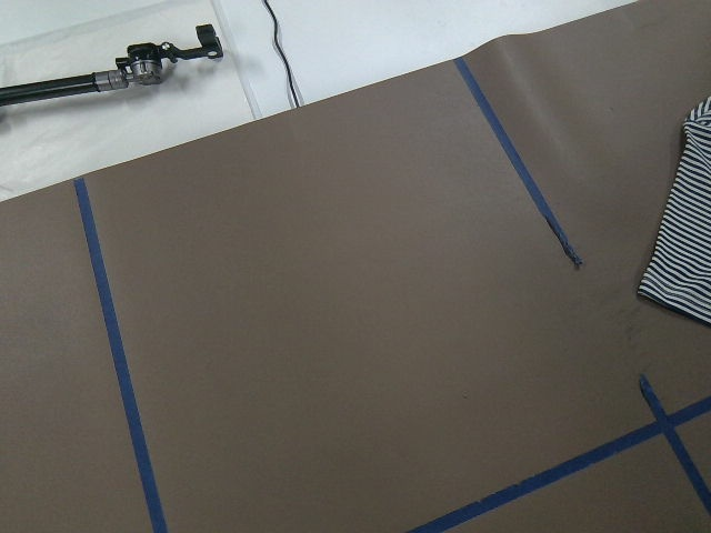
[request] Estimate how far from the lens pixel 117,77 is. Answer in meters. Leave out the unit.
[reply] 0.62
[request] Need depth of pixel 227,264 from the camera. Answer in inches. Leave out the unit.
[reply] 18
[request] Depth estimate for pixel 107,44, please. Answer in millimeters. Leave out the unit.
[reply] 679
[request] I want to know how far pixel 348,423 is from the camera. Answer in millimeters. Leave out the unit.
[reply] 422
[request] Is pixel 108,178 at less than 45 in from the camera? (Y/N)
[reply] Y
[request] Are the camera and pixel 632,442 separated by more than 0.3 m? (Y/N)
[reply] Y
